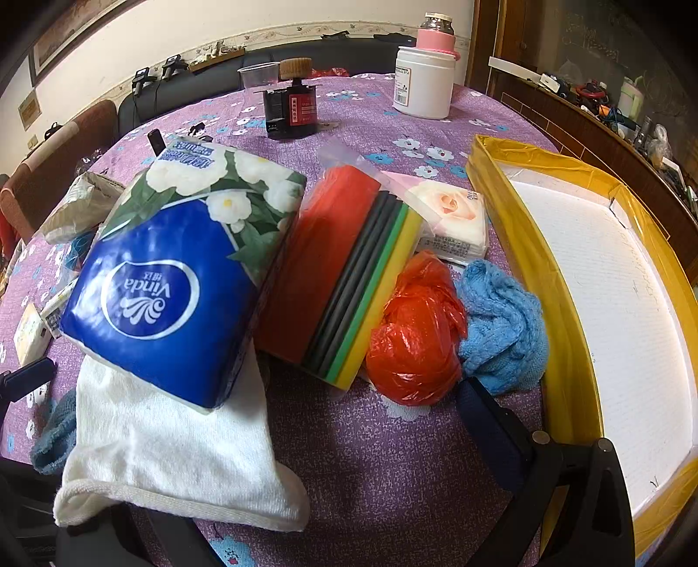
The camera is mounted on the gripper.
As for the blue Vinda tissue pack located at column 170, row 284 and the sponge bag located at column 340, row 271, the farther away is the sponge bag.
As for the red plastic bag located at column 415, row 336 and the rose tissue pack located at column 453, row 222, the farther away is the rose tissue pack.
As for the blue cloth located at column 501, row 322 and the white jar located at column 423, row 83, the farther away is the white jar.
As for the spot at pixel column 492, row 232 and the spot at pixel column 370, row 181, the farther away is the spot at pixel column 492, row 232.
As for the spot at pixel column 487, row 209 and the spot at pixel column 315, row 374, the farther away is the spot at pixel column 487, row 209.
